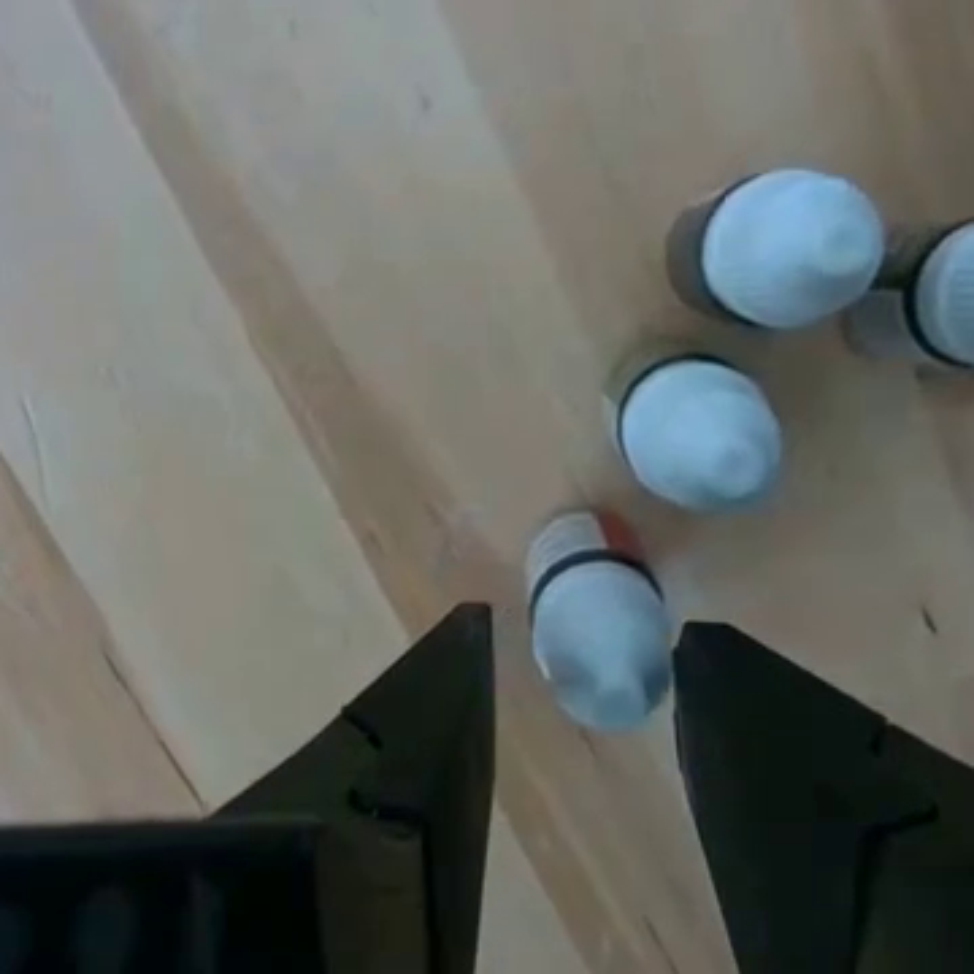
(1) In which horizontal direction in the image should the gripper be moved to increase its clearance from the white cap at (794, 242)?
Solution: left
(2) If the goal is to widen the gap to the white cap at (794, 242), should the gripper travel up or down in the image?
Solution: down
